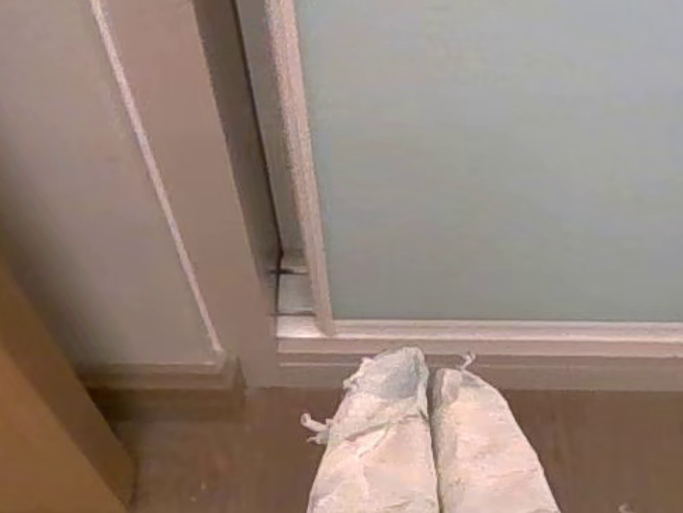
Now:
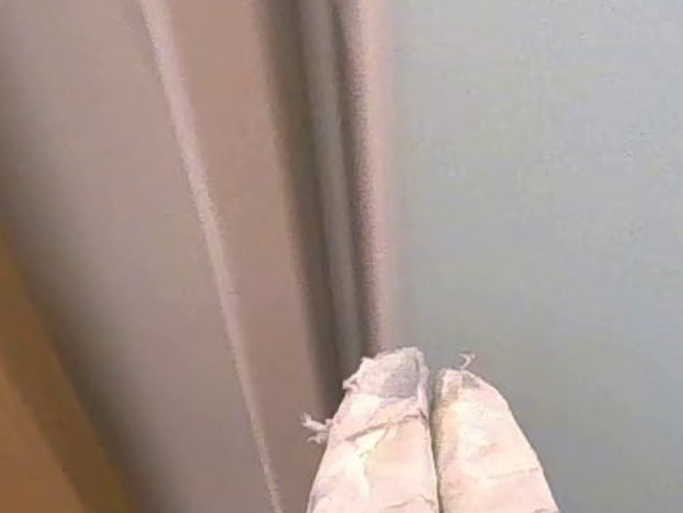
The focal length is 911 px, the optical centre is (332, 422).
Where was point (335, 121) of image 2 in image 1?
out of view
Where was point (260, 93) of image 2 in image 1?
out of view
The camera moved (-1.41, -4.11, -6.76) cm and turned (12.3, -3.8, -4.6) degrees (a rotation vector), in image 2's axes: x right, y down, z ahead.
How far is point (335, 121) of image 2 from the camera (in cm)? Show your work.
Same point in image 1: out of view, so can't triangulate
Estimated depth: about 48.7 cm
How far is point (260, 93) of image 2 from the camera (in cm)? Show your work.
Same point in image 1: out of view, so can't triangulate
Estimated depth: about 43.9 cm
